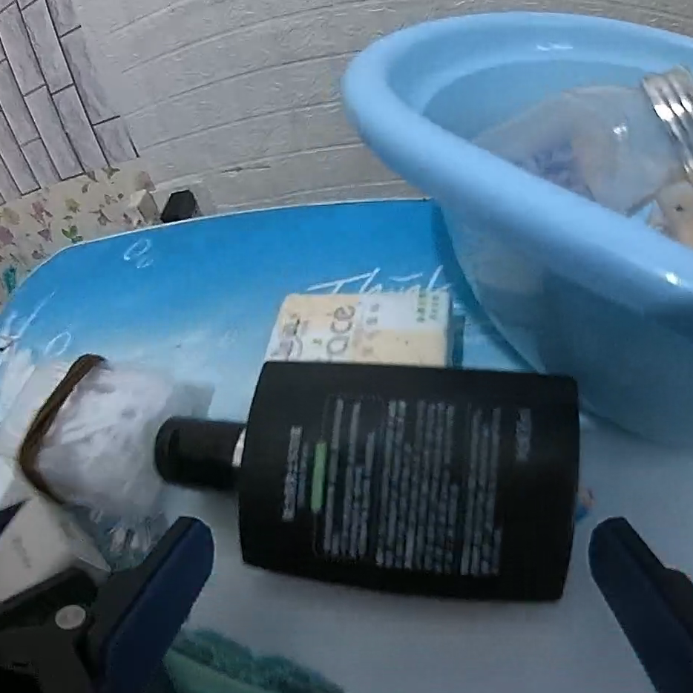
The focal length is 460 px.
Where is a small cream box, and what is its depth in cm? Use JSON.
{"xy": [366, 332], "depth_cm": 14.8}
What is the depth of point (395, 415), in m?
0.114
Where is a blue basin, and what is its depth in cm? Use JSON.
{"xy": [667, 325], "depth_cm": 5.5}
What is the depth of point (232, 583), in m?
0.126
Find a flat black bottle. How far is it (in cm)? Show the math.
Position in the image: (415, 481)
Edges: (355, 587), (375, 363)
Size in pixels = sqrt((375 - 355)**2 + (587 - 363)**2) = 225 px
Real size ~ 5.9 cm
Depth = focal length * real size / size in pixels = 460 * 5.9 / 225 = 12.1 cm
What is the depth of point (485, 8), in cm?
42.7
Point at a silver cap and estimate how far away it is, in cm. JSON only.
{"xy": [688, 124], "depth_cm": 8.0}
